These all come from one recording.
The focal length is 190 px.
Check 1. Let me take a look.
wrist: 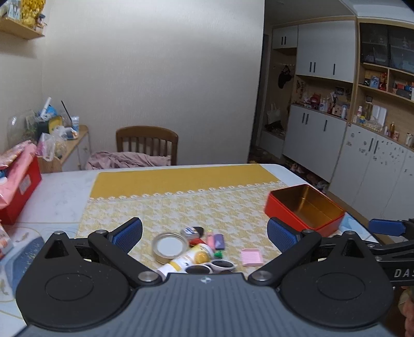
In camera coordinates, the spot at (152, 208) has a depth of 51 cm.
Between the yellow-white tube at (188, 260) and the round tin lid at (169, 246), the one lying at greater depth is the round tin lid.
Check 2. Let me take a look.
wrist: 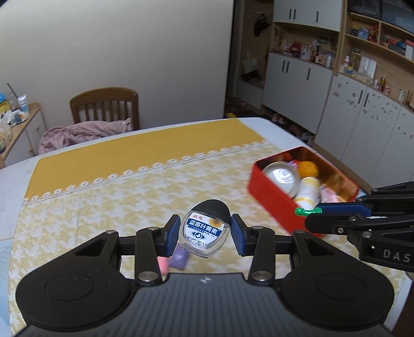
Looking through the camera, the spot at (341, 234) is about 12 cm away.
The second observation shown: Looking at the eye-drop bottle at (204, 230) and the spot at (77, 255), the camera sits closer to the spot at (77, 255).
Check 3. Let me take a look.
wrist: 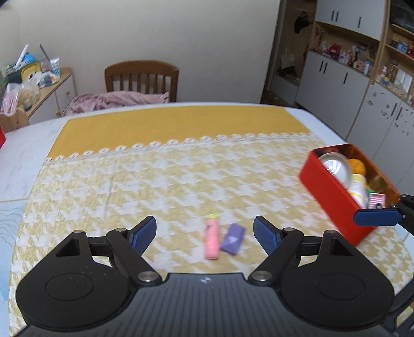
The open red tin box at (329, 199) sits 27 cm from the camera.
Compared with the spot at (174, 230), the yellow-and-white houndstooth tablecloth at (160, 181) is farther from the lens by 6 cm.
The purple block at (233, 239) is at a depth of 23 cm.
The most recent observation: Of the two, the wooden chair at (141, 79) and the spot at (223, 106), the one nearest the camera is the spot at (223, 106).
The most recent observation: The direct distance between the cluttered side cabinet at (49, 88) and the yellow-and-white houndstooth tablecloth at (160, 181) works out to 79 cm.
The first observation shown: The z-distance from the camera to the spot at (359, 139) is 158 cm.
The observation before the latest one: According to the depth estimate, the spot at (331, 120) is 172 cm from the camera.
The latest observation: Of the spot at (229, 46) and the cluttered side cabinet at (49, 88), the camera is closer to the cluttered side cabinet at (49, 88).
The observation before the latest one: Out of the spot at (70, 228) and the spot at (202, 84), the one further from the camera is the spot at (202, 84).
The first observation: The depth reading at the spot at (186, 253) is 33 cm.
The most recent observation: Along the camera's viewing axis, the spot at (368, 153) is 149 cm out.
